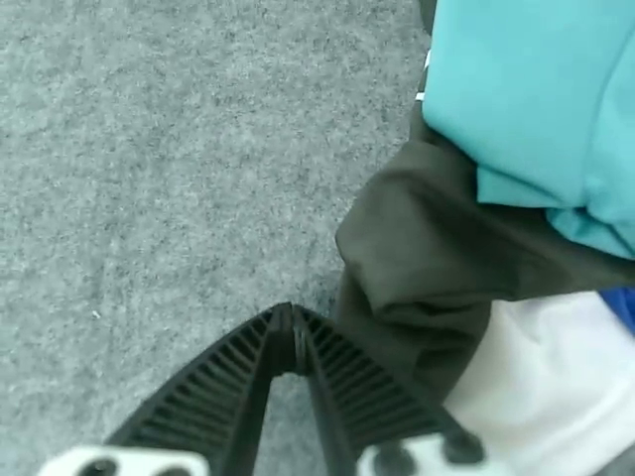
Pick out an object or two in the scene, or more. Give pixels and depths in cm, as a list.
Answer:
- grey felt (149, 178): 18.7 cm
- olive shirt (427, 258): 13.0 cm

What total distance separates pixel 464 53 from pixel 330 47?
0.306 feet

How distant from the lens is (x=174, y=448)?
7.8 cm

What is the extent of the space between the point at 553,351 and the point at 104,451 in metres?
0.13

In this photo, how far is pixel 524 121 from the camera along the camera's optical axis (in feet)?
0.40

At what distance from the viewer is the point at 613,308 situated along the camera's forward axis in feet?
0.45

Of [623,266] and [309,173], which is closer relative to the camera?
[623,266]

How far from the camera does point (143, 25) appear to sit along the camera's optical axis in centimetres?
21.8

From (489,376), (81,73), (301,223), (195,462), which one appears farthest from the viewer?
(81,73)

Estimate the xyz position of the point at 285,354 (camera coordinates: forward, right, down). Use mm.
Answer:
(120, -9, 31)

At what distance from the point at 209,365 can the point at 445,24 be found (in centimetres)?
11.8

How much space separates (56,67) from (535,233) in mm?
218

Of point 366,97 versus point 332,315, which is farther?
point 366,97

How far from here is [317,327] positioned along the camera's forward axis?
0.12 meters

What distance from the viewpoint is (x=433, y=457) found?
74mm

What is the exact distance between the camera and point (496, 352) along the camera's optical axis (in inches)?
5.77

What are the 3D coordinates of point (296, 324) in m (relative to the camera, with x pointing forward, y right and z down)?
(0.121, -0.006, 0.023)

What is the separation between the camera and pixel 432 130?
0.14 meters
